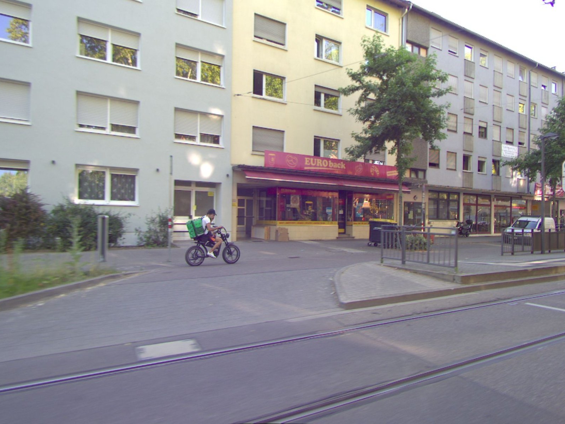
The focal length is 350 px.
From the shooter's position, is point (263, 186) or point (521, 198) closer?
point (263, 186)

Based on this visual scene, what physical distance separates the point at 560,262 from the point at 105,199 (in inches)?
627

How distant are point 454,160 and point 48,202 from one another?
26.2 metres

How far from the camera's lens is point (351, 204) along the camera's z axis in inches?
853

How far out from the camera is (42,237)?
12026mm

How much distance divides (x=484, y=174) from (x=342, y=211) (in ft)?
49.4

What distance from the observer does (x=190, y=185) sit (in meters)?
16.8

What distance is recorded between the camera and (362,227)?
21899 millimetres

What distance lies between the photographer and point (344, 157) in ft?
65.7

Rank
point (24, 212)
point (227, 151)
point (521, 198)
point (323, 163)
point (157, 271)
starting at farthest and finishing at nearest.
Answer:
point (521, 198)
point (323, 163)
point (227, 151)
point (24, 212)
point (157, 271)

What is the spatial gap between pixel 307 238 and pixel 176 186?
7.09 meters

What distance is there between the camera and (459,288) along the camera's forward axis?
23.4 ft

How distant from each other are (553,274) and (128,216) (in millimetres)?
14658

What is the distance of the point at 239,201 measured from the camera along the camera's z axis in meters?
20.3

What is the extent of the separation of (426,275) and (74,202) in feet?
39.0

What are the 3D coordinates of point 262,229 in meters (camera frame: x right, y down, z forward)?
(-1.12, 0.93, 19.14)

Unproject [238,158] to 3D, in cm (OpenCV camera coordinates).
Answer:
(-223, -258, 1744)

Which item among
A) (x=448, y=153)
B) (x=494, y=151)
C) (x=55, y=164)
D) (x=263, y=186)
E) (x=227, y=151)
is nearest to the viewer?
(x=55, y=164)

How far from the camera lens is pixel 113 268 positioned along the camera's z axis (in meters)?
7.64

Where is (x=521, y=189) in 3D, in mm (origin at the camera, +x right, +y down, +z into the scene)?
(19683, -1733, 29371)

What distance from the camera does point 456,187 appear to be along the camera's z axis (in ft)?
83.3

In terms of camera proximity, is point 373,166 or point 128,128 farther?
point 373,166
